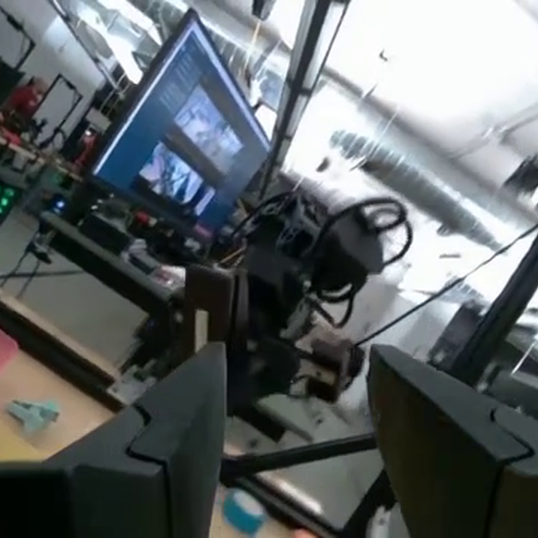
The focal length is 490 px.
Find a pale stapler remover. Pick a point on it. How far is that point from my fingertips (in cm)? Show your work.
Where the fingertips would meet: pixel (293, 359), depth ≈ 11.0 cm
Pale stapler remover: pixel (36, 413), depth ≈ 54.4 cm
Ahead = object depth − fingertip depth = 54.4 − 11.0 = 43.4 cm
Right of the fingertips ≈ -24.9 cm
Down from the fingertips ≈ 13.7 cm
Distance = √(ahead² + right² + down²) = √(43.4² + (-24.9)² + 13.7²) = 51.9 cm
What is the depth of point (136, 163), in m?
1.120
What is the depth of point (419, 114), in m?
3.964
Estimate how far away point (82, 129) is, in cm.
515.1
